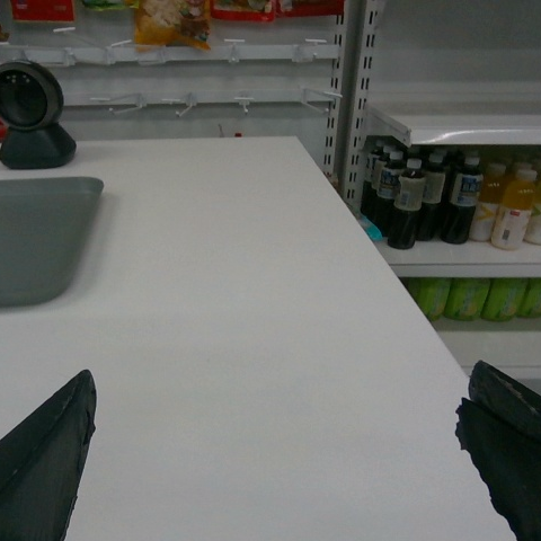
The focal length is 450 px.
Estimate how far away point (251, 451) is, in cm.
22.0
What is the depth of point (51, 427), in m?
0.078
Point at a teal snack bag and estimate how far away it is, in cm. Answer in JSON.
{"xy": [468, 292], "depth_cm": 123.0}
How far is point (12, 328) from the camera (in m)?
0.308
